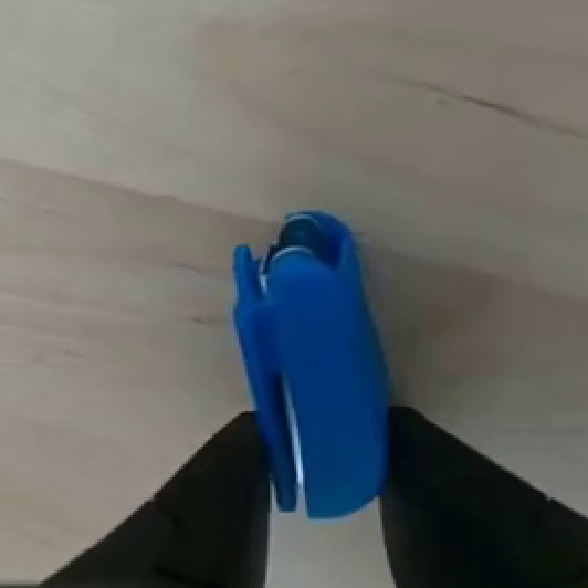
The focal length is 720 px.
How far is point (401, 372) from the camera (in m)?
0.104
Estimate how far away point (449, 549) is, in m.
0.075
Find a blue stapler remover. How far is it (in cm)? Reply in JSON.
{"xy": [312, 363], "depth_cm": 8.4}
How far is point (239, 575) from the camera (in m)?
0.067
